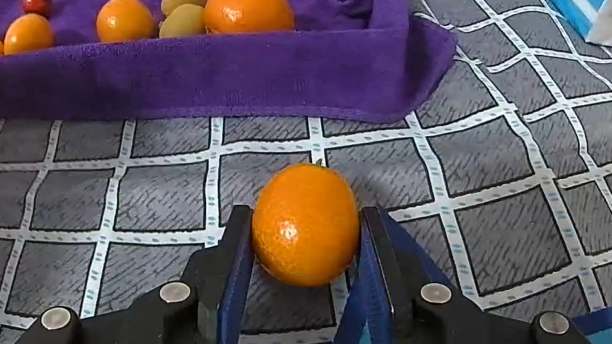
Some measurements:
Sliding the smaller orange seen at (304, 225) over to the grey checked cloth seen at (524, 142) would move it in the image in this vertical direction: up.
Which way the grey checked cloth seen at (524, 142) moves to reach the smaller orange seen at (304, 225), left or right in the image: left.
